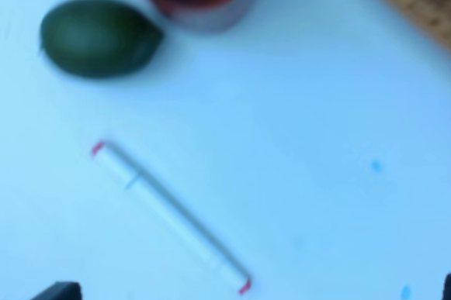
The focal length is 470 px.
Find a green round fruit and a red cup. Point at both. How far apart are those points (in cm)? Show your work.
Green round fruit: at (102, 37), depth: about 29.1 cm
Red cup: at (198, 5), depth: about 27.3 cm
Gap in the image plane: about 6.3 cm
Depth gap = 29.1 - 27.3 = 1.8 cm
Distance = sqrt(gap in the image plane^2 + depth gap^2) = sqrt(6.3^2 + 1.8^2) = 6.6 cm
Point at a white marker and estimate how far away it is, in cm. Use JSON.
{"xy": [171, 217], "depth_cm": 34.5}
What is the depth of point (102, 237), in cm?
34.5
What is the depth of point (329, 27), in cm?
33.9
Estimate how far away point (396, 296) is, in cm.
36.1
